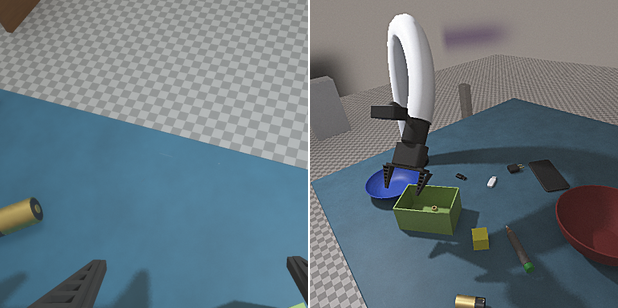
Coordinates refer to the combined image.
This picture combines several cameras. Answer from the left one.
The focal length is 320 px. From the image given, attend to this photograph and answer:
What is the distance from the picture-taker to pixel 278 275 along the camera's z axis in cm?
26.0

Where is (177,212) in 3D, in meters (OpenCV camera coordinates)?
(0.023, 0.056, 0.305)

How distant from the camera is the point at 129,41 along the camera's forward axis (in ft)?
5.305

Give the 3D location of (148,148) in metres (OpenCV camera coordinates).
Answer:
(-0.006, -0.006, 0.347)

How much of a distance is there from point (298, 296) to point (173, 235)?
117 millimetres

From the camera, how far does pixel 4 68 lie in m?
1.681

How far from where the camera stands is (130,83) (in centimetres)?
147.9

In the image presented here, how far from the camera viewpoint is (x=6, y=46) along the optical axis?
1.765 m

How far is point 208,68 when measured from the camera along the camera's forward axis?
1436 mm

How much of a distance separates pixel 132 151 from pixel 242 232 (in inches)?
5.62

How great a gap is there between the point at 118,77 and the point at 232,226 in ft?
4.323

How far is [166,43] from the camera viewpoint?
5.138 ft

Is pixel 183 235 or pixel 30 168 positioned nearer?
pixel 183 235

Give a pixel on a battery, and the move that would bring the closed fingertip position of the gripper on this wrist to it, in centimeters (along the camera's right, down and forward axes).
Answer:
(10,219), offset (-15.1, 1.3, 17.2)

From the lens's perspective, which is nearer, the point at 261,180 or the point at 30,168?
the point at 261,180

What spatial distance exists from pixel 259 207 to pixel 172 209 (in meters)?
0.084

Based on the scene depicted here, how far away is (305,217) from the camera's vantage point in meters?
0.278
